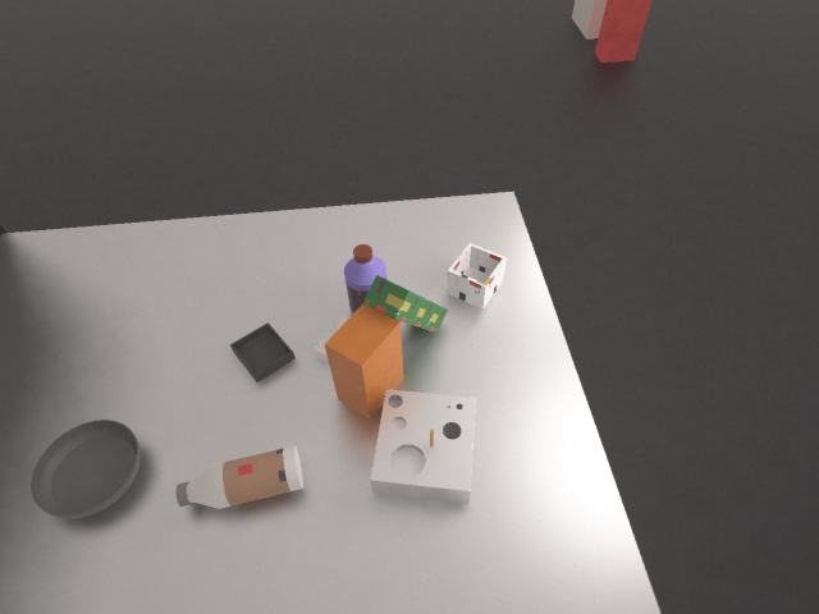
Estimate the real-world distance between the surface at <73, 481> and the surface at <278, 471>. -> 30.4 centimetres
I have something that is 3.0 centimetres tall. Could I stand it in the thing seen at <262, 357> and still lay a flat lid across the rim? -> no
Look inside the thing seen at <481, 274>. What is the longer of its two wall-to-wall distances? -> 6.9 centimetres
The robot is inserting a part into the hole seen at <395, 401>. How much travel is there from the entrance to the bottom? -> 1.5 centimetres
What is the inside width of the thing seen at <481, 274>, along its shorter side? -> 6.2 centimetres
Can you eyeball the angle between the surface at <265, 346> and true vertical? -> 90 degrees
